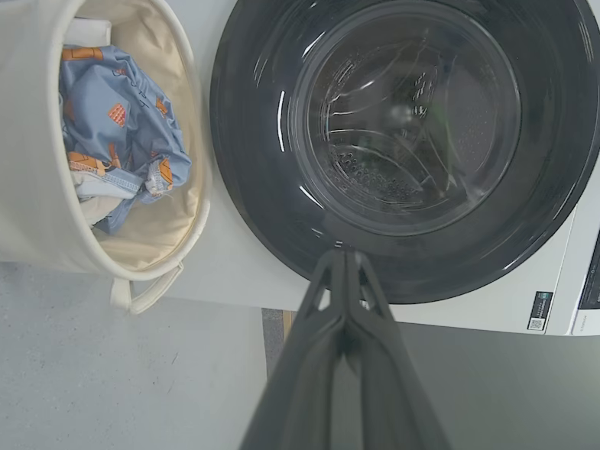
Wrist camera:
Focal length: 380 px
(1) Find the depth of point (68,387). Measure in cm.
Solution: 64.0 cm
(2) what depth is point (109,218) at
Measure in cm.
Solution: 43.4 cm
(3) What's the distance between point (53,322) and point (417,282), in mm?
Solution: 535 mm
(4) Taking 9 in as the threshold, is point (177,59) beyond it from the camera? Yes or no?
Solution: yes
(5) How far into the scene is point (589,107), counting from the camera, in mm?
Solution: 356 mm
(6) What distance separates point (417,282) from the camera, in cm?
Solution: 49.2 cm
